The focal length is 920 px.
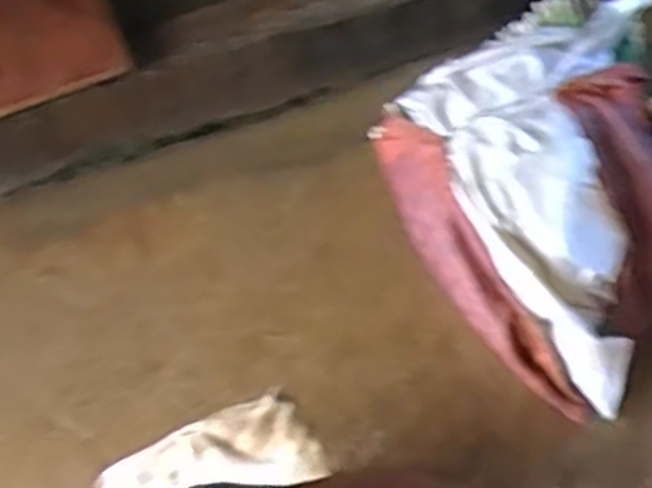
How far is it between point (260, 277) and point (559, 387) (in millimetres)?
543

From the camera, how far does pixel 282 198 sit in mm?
1732

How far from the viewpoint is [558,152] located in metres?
1.388

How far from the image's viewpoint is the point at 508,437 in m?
1.508

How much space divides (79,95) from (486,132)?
732 millimetres

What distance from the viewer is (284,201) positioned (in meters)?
1.730

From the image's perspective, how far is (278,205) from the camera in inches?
68.32

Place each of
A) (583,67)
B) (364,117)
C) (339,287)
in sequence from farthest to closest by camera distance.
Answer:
(364,117)
(339,287)
(583,67)

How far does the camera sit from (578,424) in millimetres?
1482

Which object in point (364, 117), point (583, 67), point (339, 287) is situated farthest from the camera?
point (364, 117)

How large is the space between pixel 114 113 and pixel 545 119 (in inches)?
32.15

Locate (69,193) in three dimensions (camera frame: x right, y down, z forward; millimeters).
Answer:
(-466, -98, 1788)

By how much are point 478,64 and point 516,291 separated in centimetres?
37.3

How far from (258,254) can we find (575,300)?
1.866 feet

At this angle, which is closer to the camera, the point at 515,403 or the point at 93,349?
the point at 515,403

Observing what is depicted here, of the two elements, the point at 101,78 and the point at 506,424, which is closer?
the point at 506,424

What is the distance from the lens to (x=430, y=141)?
4.892ft

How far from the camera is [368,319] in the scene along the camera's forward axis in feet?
5.234

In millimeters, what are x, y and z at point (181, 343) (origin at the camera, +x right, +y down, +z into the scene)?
(-238, 162, 1648)

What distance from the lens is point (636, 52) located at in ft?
5.471

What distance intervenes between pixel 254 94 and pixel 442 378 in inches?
27.47

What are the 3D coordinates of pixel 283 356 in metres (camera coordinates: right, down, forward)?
(-0.067, 0.185, 1.613)

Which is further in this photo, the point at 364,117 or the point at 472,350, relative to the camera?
the point at 364,117
